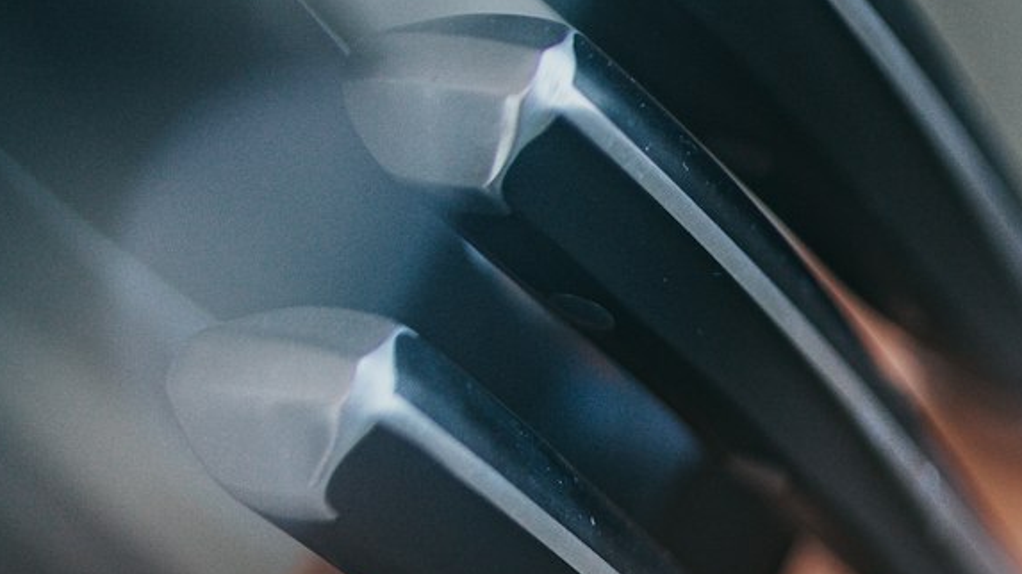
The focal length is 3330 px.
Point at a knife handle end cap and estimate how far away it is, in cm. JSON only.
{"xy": [282, 403], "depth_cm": 32.2}
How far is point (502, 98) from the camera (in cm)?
33.1
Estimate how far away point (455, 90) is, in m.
0.335
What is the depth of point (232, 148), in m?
0.382
